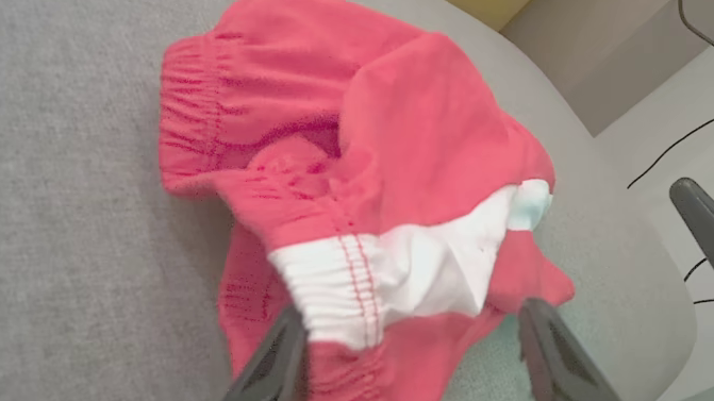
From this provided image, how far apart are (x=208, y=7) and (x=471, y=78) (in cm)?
13.1

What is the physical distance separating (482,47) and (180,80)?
46.1cm

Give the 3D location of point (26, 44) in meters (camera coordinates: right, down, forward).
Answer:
(-0.110, -0.052, 0.191)

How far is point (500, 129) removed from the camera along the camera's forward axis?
0.265 metres

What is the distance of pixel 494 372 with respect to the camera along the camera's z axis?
0.257 m

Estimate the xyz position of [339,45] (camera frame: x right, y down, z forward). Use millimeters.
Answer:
(-6, -61, 220)

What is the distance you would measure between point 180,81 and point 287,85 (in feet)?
0.115

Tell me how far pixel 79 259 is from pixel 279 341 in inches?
3.65

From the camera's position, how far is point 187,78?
18.3 centimetres

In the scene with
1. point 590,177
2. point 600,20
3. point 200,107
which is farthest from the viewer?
point 600,20

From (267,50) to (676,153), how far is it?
0.929 metres

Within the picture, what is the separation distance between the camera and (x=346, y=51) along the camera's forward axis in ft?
0.718

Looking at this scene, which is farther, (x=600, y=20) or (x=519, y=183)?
(x=600, y=20)

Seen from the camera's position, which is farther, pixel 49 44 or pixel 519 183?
pixel 519 183

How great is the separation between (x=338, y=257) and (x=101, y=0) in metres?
0.177

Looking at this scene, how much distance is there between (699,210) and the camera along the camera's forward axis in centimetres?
24.2

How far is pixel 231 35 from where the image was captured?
0.196 metres

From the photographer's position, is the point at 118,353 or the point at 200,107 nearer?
the point at 118,353

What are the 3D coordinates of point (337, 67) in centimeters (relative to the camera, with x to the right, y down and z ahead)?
(-0.7, -5.1, 21.1)

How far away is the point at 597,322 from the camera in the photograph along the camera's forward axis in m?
0.370

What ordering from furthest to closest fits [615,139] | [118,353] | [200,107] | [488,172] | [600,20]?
[615,139], [600,20], [488,172], [200,107], [118,353]

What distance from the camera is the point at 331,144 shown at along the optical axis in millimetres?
190

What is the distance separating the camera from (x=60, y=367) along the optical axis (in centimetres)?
13.9
